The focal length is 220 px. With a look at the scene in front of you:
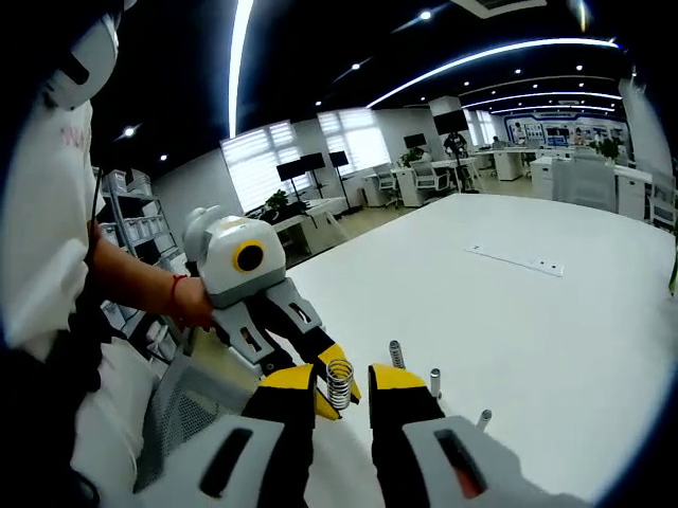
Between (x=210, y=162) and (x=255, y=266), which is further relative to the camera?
(x=210, y=162)

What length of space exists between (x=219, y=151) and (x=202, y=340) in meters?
3.745

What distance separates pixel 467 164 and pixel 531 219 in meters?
3.698

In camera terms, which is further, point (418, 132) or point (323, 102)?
point (418, 132)

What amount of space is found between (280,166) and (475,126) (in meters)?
6.059

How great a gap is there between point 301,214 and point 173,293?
6.979 feet

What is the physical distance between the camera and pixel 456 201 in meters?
1.013

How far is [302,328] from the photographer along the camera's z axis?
180 mm

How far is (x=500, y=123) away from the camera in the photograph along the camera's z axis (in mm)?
5090

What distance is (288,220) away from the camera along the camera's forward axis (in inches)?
86.61

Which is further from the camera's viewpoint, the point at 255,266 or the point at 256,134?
the point at 256,134

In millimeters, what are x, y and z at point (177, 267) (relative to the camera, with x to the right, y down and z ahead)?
(-1525, 47, 1643)

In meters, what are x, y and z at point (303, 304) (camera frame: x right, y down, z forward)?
(-0.037, 0.039, 0.202)

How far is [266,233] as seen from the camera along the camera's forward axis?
0.567ft

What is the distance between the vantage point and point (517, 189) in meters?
3.191

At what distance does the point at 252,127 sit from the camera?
3.884 m

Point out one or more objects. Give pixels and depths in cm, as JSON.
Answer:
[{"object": "spring", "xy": [340, 382], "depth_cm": 12.5}]

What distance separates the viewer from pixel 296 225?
311.8 cm
